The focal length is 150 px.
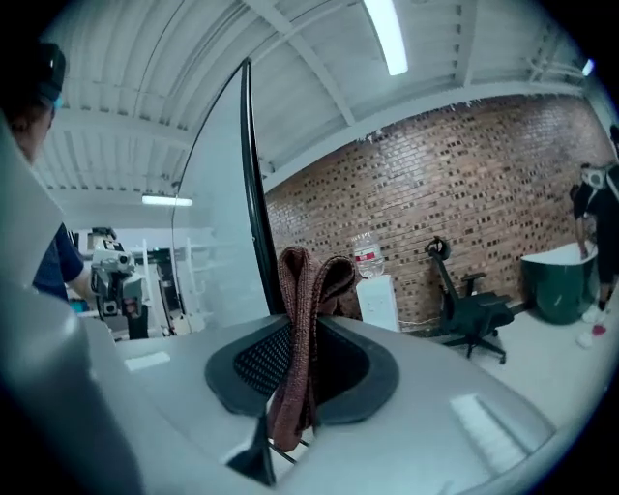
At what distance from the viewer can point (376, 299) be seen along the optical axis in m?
1.10

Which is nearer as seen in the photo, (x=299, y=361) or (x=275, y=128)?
(x=299, y=361)

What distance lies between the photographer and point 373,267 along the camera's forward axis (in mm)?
1149

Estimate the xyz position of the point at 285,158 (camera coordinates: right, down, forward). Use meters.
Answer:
(-0.311, -1.288, 1.896)

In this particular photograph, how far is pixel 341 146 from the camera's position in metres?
1.48

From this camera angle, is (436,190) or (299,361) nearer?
(299,361)

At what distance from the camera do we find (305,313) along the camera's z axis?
0.10 m

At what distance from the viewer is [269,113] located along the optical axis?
128.6 cm

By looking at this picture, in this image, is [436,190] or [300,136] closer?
[436,190]

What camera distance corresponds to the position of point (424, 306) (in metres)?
1.17

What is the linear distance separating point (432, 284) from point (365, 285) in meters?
0.72

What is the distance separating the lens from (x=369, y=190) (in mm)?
1385

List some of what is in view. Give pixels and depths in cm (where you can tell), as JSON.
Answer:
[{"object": "water bottle", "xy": [368, 256]}, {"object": "cloth", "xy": [305, 291], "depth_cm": 10.0}, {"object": "green bin", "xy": [561, 281]}, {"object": "office chair", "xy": [474, 310]}]

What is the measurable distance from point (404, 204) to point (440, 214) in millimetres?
353

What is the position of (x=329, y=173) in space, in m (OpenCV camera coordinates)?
(0.256, -0.869, 1.593)

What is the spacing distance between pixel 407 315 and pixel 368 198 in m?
1.29

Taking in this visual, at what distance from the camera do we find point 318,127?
1538 millimetres

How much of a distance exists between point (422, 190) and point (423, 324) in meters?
1.32
